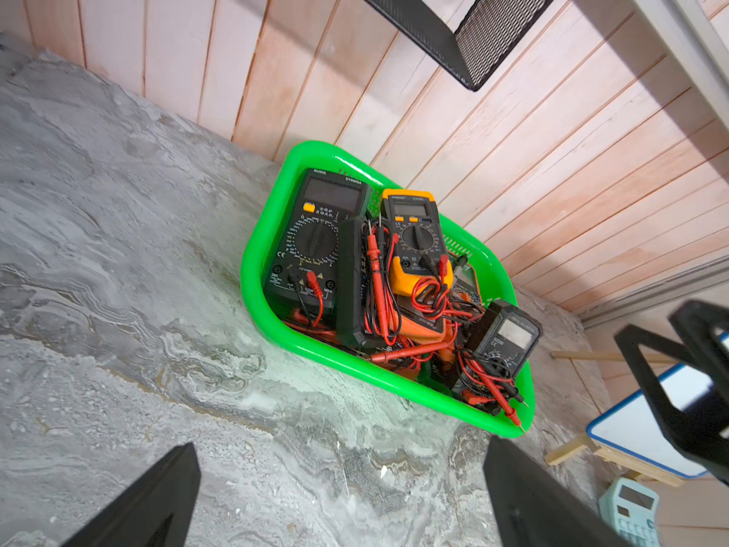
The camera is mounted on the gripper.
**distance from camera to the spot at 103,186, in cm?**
I'd estimate 30.8 centimetres.

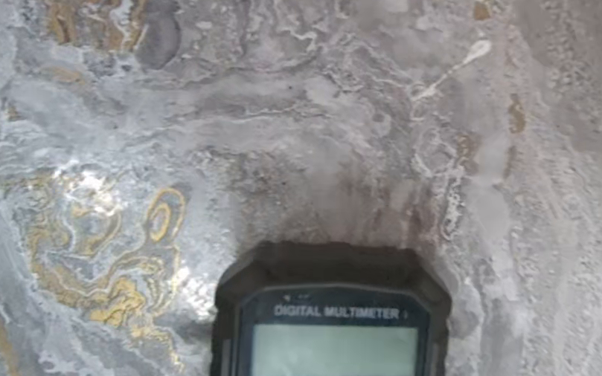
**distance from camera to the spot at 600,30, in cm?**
I'd estimate 14.1 centimetres.

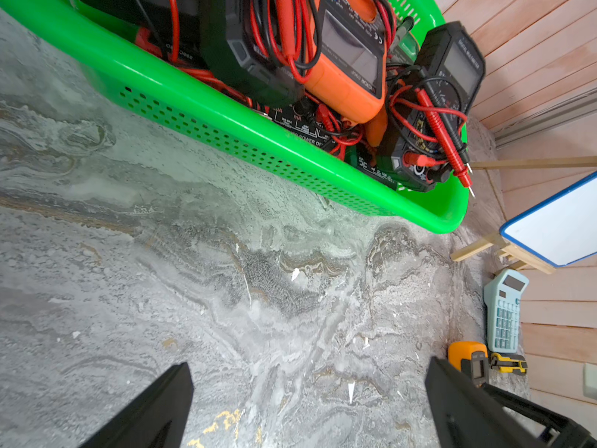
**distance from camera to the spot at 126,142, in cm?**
I'd estimate 18.5 centimetres.

